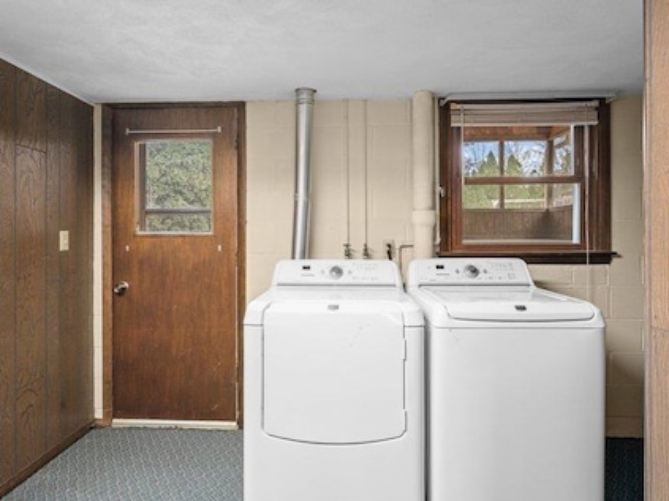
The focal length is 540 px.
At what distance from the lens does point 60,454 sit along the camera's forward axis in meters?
2.95

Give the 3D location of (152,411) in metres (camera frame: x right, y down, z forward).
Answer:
(-1.15, 1.01, 3.39)

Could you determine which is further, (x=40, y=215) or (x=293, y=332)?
(x=40, y=215)

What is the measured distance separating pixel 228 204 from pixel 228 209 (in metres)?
0.03

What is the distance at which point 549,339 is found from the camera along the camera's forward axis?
2.11m

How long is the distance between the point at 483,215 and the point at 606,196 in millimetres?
713

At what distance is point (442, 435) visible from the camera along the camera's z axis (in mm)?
2129

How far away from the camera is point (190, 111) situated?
3308 millimetres

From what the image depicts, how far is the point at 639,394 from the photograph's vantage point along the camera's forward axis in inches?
126

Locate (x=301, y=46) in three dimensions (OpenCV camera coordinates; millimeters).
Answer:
(-148, -906, 2353)

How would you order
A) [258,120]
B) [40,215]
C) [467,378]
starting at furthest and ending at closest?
[258,120] → [40,215] → [467,378]

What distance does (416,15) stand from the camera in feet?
6.65

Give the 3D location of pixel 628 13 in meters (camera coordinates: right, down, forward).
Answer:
(1.12, -0.90, 2.04)

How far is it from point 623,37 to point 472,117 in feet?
3.33

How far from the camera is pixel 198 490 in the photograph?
2576 mm

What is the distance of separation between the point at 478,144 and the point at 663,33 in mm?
2288

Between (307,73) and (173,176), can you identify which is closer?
(307,73)

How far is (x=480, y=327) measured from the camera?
2.11 meters

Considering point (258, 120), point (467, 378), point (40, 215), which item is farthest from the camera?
point (258, 120)

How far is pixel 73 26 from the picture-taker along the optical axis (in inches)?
82.6

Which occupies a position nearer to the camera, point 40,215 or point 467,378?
point 467,378

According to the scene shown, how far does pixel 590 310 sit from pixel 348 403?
3.35ft

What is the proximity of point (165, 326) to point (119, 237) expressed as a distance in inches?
24.7
